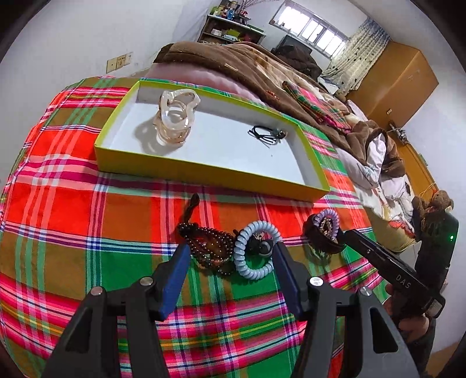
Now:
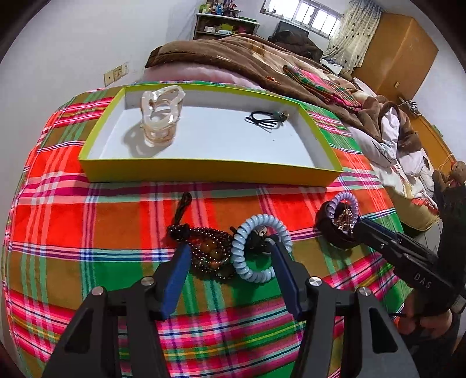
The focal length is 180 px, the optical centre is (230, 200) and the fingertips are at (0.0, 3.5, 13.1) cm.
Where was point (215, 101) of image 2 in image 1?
[222, 111]
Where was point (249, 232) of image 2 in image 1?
[250, 235]
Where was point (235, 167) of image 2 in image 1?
[239, 177]
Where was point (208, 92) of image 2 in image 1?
[217, 100]
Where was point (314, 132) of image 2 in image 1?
[308, 152]
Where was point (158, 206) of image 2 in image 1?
[169, 203]
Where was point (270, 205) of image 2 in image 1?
[266, 213]
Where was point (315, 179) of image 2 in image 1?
[305, 195]
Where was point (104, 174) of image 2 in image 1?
[115, 164]
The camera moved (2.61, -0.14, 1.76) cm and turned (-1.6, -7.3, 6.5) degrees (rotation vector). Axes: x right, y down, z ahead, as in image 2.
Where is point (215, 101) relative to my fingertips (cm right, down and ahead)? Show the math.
Same point in image 1: (222, 111)
Lens distortion: large, but it mostly cancels out here
With the camera's turn undone = (222, 111) rotated by (1.6, 7.3, -6.5) degrees = (235, 105)
Shift in x = 235 - 215 = 20 px
Pixels from centre = 235 - 230 = 5 px
Depth = (focal length * move right - pixels from centre * move ahead) / shift = (180 * 2.61 - 5 * 1.76) / 20 = (469.8 - 8.8) / 20 = 461 / 20 = 23.1 cm
Right of the camera: about -2.1 cm
Down from the camera: about -14.3 cm
From the fingertips = (right, down, depth) - fingertips = (-2.1, -14.3, 23.1) - (0.0, 3.5, 13.1) = (-2.1, -17.8, 10.0) cm
Would the fingertips close on that exact spot? no
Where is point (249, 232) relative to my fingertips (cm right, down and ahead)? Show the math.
Same point in image 1: (250, 235)
Lens distortion: small
With the camera's turn undone = (250, 235) rotated by (1.6, 7.3, -6.5) degrees = (277, 227)
Shift in x = 277 - 249 = 28 px
Pixels from centre = 277 - 230 = 47 px
Depth = (focal length * move right - pixels from centre * move ahead) / shift = (180 * 2.61 - 47 * 1.76) / 28 = (469.8 - 82.72) / 28 = 387.08 / 28 = 13.8 cm
Right of the camera: about 1.6 cm
Down from the camera: about 2.5 cm
From the fingertips = (right, down, depth) - fingertips = (1.6, 2.5, 13.8) - (0.0, 3.5, 13.1) = (1.6, -1.0, 0.7) cm
Would the fingertips close on that exact spot? maybe
